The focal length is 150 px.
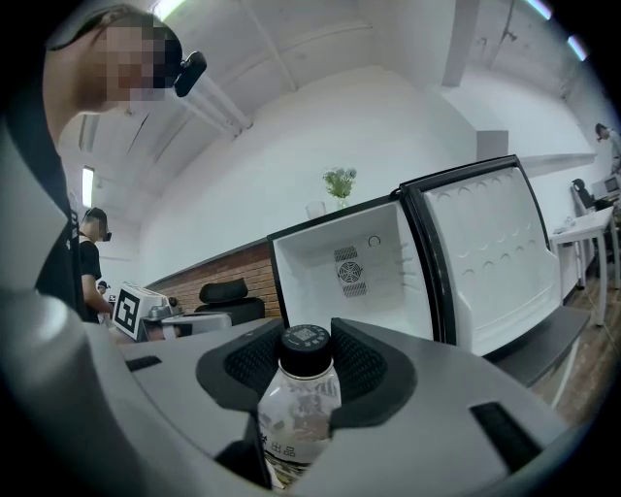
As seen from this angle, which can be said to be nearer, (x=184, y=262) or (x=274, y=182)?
(x=274, y=182)

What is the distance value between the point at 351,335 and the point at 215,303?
3.809ft

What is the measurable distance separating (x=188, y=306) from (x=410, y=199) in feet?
7.998

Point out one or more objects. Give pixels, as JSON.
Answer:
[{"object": "drink", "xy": [303, 413]}]

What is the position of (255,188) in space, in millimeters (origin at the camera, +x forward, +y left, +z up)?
(1183, 471, 494)

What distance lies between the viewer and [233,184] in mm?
1291

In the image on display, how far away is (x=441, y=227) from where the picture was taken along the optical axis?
0.829ft

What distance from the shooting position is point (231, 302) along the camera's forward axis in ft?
3.125

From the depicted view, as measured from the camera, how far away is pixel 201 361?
0.138 feet

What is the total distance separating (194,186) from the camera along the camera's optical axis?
5.164 feet

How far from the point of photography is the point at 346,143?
0.966 metres

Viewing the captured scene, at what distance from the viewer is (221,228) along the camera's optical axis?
126.8cm

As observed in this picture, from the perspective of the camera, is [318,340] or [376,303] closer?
[318,340]

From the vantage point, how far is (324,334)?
95mm

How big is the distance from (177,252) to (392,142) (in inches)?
102.81

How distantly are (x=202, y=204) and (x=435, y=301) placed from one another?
202.7cm

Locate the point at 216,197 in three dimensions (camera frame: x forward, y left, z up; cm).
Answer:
(135.6, 98.4, 50.8)

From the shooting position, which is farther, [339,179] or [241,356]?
[339,179]
